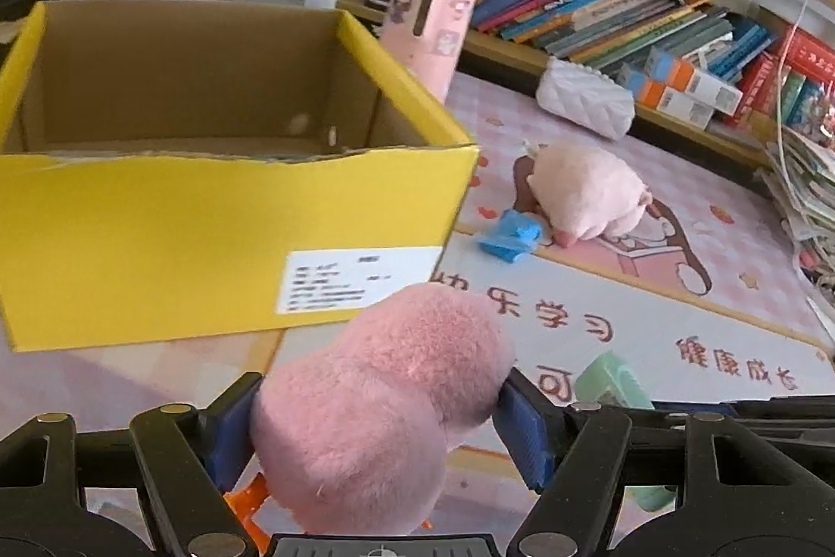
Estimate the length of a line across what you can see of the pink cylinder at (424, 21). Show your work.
True size ≈ 8.0 cm
Endpoints: (387, 11), (465, 34)
Size in the image = √((465 - 387)² + (34 - 11)²) = 81 px
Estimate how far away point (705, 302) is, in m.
0.438
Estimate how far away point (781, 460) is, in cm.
6.9
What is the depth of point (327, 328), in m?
0.314
